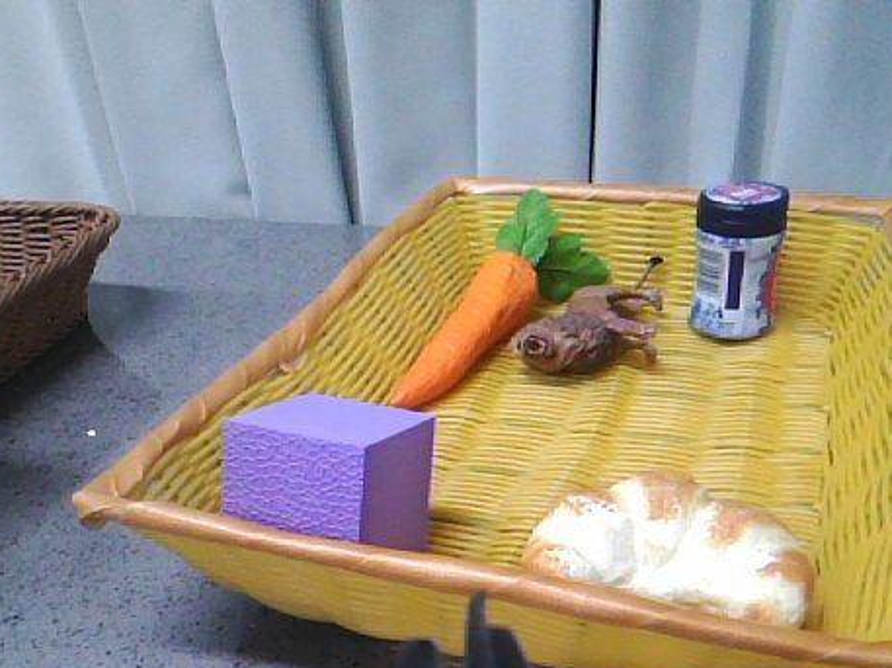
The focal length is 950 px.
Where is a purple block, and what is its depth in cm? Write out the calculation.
Location: (317, 463)
Endpoints: (223, 450), (427, 482)
Size in pixels = sqrt((427 - 223)**2 + (482 - 450)**2) = 206 px
Real size ~ 7.9 cm
Depth = focal length * real size / size in pixels = 950 * 7.9 / 206 = 36.4 cm
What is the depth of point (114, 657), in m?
0.38
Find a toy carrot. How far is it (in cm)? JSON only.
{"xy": [533, 262], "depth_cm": 57.3}
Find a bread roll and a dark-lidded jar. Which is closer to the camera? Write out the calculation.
Bread roll: pixel (668, 542), depth ~ 32.9 cm
Dark-lidded jar: pixel (742, 215), depth ~ 51.0 cm
Depths: 32.9 < 51.0
Answer: bread roll
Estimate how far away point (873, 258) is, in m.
0.53
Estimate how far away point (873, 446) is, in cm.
39.6
